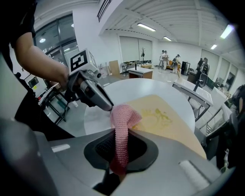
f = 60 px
depth at the cloth at (121,126): 8 centimetres
3D dist the cloth at (121,126) to the surface at (123,140): 2 centimetres
proximity winner the surface at (123,140) vs the surface at (79,101): the surface at (123,140)
the surface at (111,64) camera depth: 325 centimetres
the surface at (111,64) / the surface at (79,101) distance: 285 centimetres
the surface at (91,77) or the surface at (76,74) nearer camera: the surface at (76,74)
camera-to-surface at (172,84) distance: 218 centimetres
